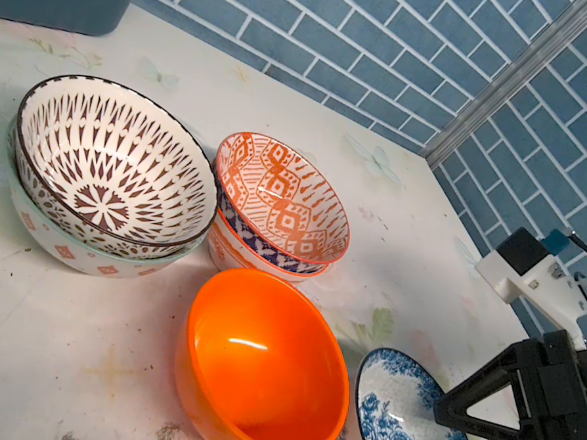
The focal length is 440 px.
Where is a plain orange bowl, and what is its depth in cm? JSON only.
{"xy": [259, 374], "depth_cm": 29.2}
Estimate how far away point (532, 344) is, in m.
0.264
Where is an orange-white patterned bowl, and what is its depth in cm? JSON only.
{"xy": [285, 201], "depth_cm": 37.8}
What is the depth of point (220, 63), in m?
0.555
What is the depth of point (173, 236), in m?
0.276
